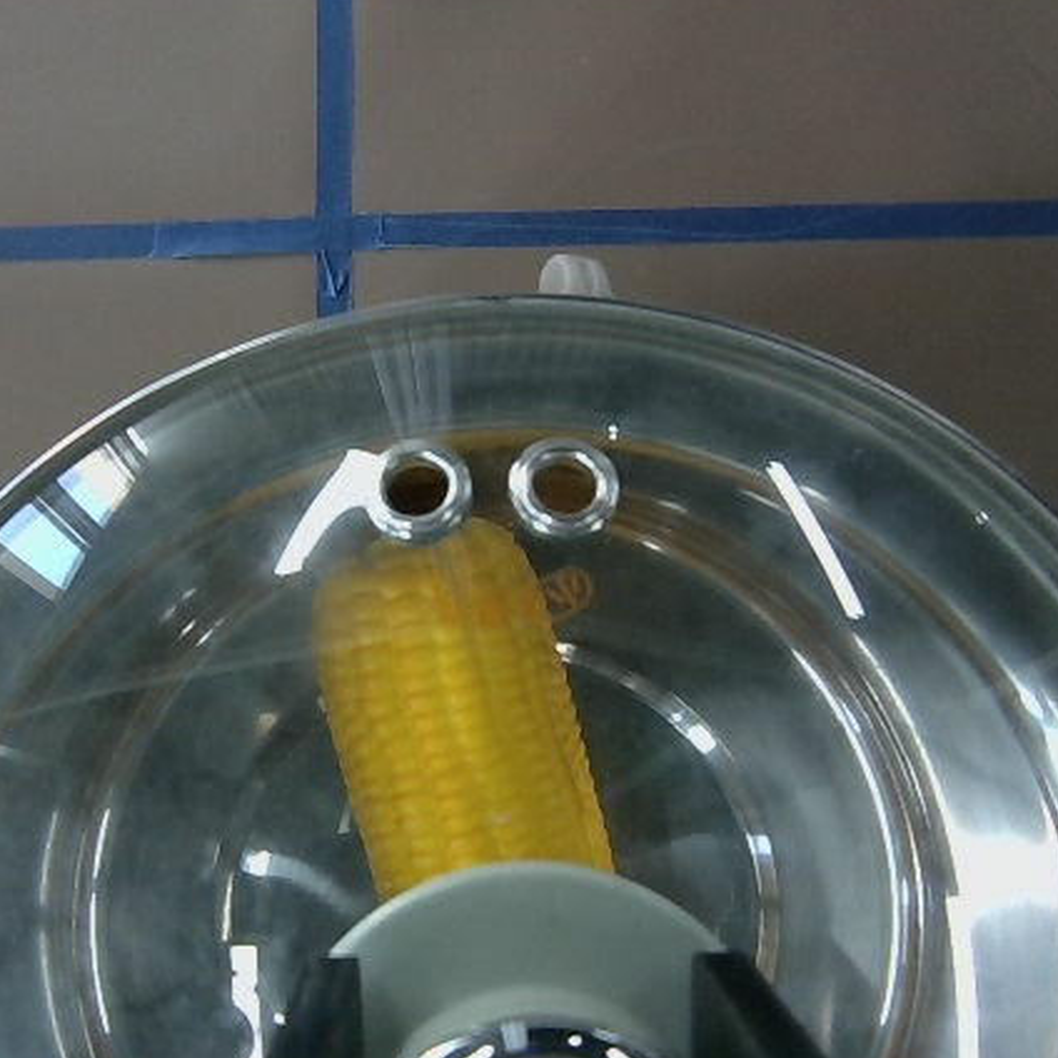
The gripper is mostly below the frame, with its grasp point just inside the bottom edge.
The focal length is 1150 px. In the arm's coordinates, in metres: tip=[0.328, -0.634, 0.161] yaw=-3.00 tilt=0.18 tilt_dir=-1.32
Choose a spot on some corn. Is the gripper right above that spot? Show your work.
Corn: at (450, 712)
Spot straight below the gripper: (525, 1014)
Offset right in the picture ≈ -0.010 m
Offset up in the picture ≈ 0.040 m
Picture right, in the arm's axes = (cos(yaw), sin(yaw)) = (cos(-3.00), sin(-3.00)) = (-0.990, -0.141)
Picture up, in the arm's axes = (-sin(yaw), cos(yaw)) = (0.141, -0.990)
Move = offset right × picture right + offset up × picture up = -0.010 × (-0.990, -0.141) + 0.040 × (0.141, -0.990) = (0.016, -0.038) m
Target = tip + move = (0.328, -0.634) + (0.016, -0.038) = (0.344, -0.672) m
Distance to move = √(0.016² + (-0.038)²) = 0.041 m
Lined up (within 0.02 m)? 0.041 ≥ 0.02, so no
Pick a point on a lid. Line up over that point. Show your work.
Lid: at (889, 737)
Spot straight below the gripper: (525, 1014)
Offset right in the picture ≈ 0.078 m
Offset up in the picture ≈ 0.033 m
Picture right, in the arm's axes = (cos(yaw), sin(yaw)) = (cos(-3.00), sin(-3.00)) = (-0.990, -0.141)
Picture up, in the arm's axes = (-sin(yaw), cos(yaw)) = (0.141, -0.990)
Move = offset right × picture right + offset up × picture up = 0.078 × (-0.990, -0.141) + 0.033 × (0.141, -0.990) = (-0.073, -0.044) m
Target = tip + move = (0.328, -0.634) + (-0.073, -0.044) = (0.255, -0.678) m
Distance to move = √((-0.073)² + (-0.044)²) = 0.085 m
Lined up to begin with (within 0.02 m)? 0.085 ≥ 0.02, so no
